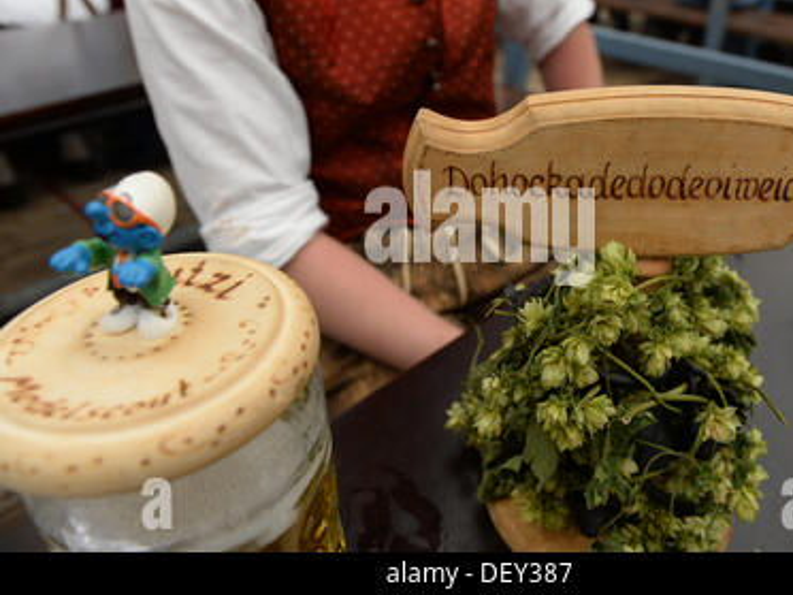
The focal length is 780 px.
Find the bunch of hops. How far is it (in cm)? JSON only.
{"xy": [623, 406], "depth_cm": 36.4}
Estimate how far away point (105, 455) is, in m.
0.24
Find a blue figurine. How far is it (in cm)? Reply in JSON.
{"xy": [128, 252], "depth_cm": 28.2}
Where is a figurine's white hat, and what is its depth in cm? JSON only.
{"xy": [148, 197], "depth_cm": 28.4}
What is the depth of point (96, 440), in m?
0.24
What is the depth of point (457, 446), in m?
0.51
